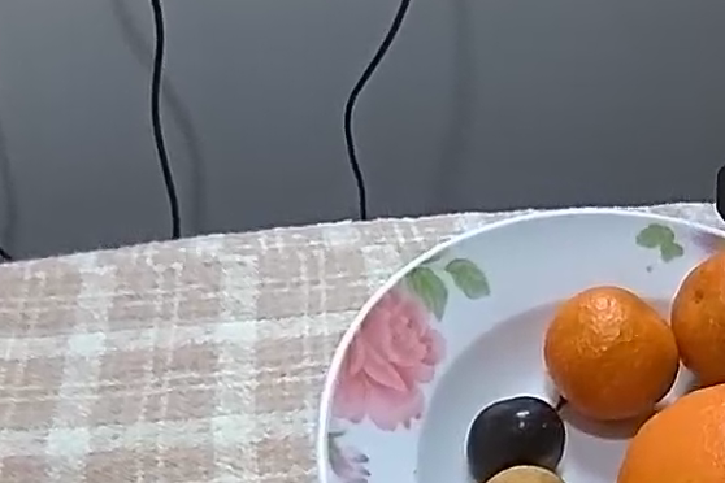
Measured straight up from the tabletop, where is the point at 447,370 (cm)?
1.9 centimetres.
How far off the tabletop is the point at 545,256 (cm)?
2.8 centimetres.
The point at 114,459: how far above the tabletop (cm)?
0.0 centimetres.
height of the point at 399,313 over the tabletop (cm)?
3.1 centimetres.
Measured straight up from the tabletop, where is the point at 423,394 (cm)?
2.1 centimetres.
